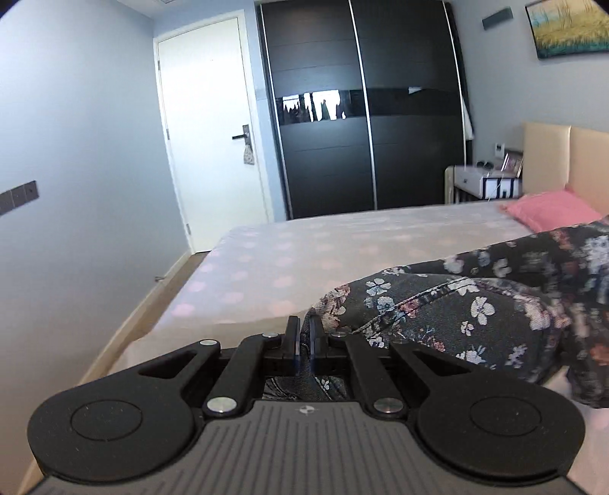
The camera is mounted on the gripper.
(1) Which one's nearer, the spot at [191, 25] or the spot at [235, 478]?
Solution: The spot at [235, 478].
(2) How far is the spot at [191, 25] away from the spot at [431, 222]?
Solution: 8 ft.
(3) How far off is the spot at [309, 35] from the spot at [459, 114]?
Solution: 5 ft.
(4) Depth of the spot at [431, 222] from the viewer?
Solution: 4 ft.
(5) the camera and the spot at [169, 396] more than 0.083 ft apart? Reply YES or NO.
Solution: YES.
